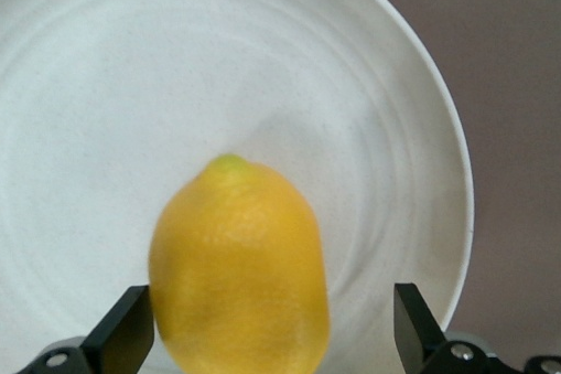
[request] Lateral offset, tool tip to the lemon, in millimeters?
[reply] left 9 millimetres
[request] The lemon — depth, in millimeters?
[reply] 137 millimetres
